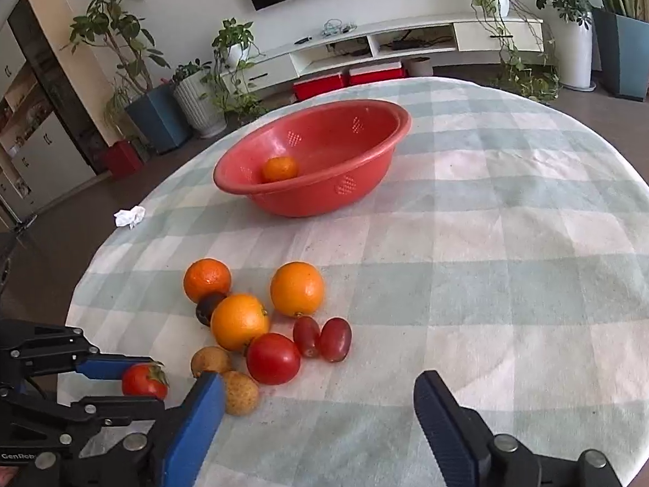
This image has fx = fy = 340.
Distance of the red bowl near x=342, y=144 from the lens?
36.6 cm
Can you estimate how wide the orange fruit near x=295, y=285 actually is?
3.6 cm
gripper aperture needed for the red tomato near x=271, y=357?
3.2 cm
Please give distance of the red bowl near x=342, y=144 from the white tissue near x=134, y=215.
30.9 cm
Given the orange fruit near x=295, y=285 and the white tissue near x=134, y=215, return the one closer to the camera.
the orange fruit
